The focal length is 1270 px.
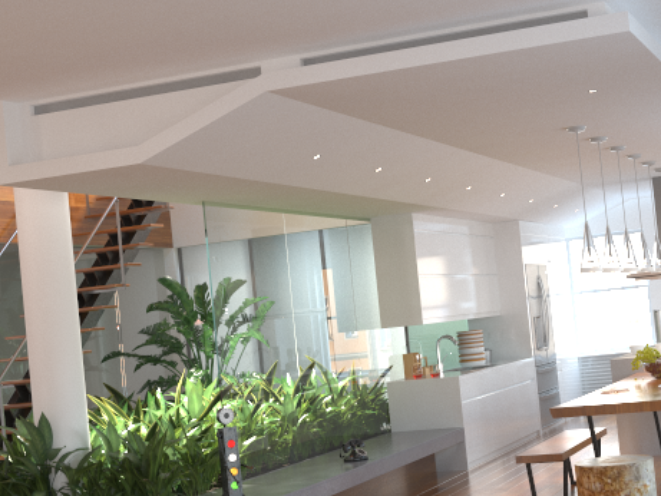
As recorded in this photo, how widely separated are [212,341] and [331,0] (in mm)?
6579

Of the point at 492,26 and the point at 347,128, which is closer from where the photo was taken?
the point at 492,26

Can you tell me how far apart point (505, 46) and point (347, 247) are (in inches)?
200

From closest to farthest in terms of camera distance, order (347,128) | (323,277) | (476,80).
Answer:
(476,80) < (347,128) < (323,277)

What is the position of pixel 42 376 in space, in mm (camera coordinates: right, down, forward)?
(-1790, 804, 8150)

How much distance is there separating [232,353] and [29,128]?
2389 millimetres

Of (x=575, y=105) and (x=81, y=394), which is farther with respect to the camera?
(x=81, y=394)

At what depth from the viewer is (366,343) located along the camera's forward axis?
35.7 ft

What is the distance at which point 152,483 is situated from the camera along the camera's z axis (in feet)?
25.3

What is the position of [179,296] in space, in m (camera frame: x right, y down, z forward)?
(-1.31, 0.42, 11.37)

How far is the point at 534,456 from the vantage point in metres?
8.16

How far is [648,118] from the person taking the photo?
8.38 meters

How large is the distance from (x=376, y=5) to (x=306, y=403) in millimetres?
4747

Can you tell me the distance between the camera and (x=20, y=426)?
8.36 m

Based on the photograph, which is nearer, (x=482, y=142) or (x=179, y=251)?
(x=482, y=142)

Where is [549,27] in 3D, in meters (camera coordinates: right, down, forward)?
(0.99, -1.00, 5.71)

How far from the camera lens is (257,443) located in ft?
29.2

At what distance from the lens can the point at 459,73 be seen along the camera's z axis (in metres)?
6.25

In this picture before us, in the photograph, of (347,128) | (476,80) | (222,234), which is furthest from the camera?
(222,234)

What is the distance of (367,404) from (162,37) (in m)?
5.57

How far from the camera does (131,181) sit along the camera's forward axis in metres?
7.24

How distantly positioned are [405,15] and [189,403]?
161 inches

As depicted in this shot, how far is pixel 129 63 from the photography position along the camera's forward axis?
20.5 ft
